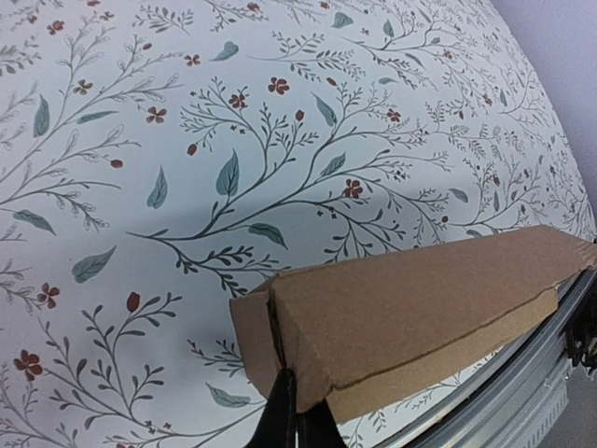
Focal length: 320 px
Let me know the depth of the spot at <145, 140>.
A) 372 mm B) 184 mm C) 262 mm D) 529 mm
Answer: B
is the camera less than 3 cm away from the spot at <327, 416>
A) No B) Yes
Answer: A
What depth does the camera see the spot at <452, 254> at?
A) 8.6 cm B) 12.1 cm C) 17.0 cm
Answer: B
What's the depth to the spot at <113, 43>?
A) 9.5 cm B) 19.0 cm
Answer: B
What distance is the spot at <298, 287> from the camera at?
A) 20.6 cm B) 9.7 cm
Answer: B
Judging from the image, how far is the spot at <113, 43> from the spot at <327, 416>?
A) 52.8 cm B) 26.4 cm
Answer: B
